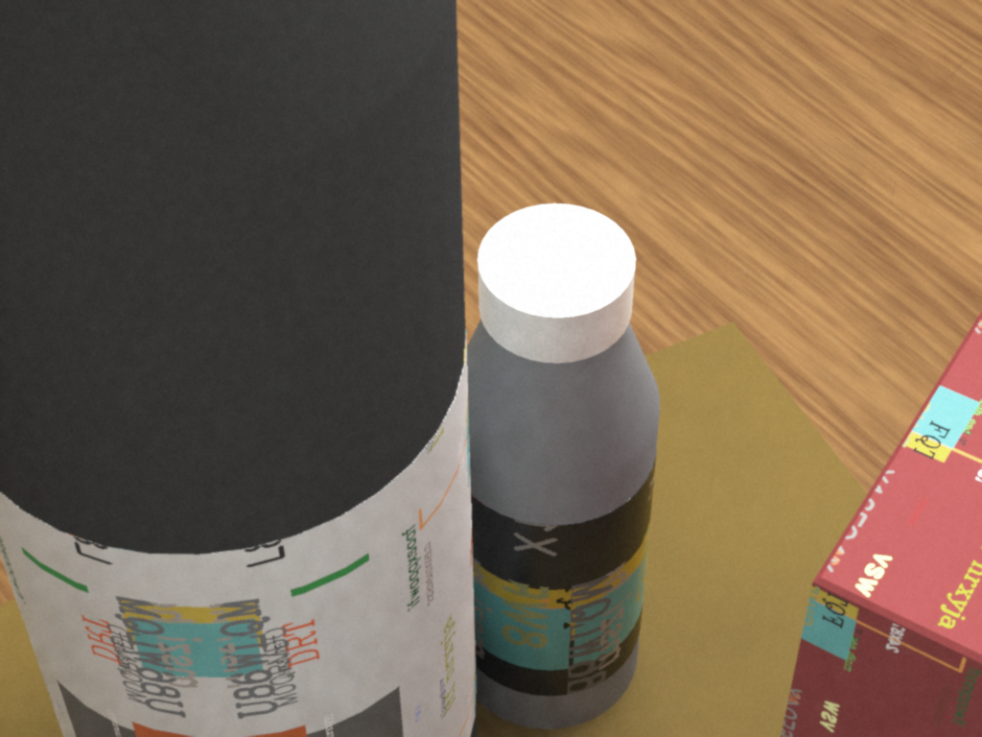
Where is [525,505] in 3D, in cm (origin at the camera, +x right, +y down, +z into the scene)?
(0.7, 2.8, 39.0)

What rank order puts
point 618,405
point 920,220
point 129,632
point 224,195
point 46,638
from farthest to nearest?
point 920,220 → point 618,405 → point 46,638 → point 129,632 → point 224,195

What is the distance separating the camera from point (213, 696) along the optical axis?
33.2cm

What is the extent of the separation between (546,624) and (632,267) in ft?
0.31

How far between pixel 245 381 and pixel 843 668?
0.10 metres

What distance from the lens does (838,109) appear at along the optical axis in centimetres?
149.8

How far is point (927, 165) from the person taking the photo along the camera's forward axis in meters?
1.46

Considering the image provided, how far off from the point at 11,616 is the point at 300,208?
0.845ft

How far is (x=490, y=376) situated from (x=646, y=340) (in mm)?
971

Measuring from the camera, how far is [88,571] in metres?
0.31

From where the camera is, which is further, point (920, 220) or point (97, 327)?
point (920, 220)

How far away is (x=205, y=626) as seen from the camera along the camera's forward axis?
1.035 ft

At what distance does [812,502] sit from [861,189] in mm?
975

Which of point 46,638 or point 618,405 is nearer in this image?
point 46,638

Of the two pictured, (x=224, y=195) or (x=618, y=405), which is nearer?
(x=224, y=195)

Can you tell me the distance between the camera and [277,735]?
1.129ft

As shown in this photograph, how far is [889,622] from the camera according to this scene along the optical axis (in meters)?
0.27

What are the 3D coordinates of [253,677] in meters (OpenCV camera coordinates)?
(-0.041, 0.053, 0.329)

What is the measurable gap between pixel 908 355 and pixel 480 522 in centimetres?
97.4

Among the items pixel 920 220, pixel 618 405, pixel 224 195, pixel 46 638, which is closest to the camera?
pixel 224 195

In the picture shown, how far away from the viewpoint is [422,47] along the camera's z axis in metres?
0.26

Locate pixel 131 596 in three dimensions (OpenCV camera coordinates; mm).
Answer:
(-58, 37, 311)

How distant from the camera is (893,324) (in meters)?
1.35
